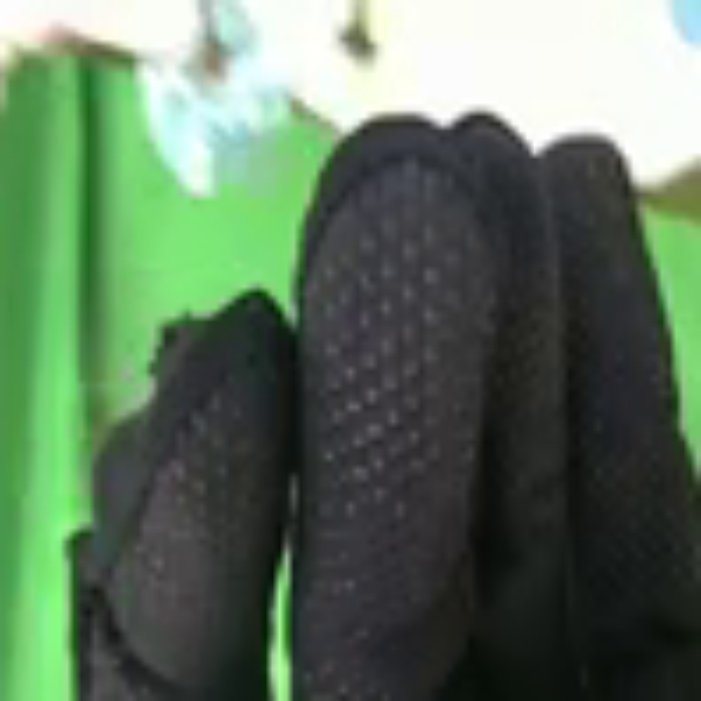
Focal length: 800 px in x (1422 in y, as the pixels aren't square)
Input: Estimate the distance between the camera and the surface at 46,456. Report lengths in metres.
Output: It's 1.33 m away.
Input: For this image, is the surface at 286,258 less than 0.5 m away from the camera? (Y/N)
Output: N.
Input: How much is the distance from the surface at 286,258 to the surface at 102,385? Report lengths in metres.
Output: It's about 0.31 m.
Input: Find the distance between the surface at 102,385 and the camera. Report lengths in metres.
Output: 1.32 m, roughly.
Input: Between the surface at 31,449 and the surface at 46,456, how far is it? Report lengths in metres.
Output: ~0.03 m
Input: What distance separates the surface at 152,166 from the camera? Report lengths in metres.
Output: 1.31 m or so.
Input: Where along the depth axis is the surface at 31,449, counting from the camera? Report lengths in metres.
Output: It's 1.34 m away.
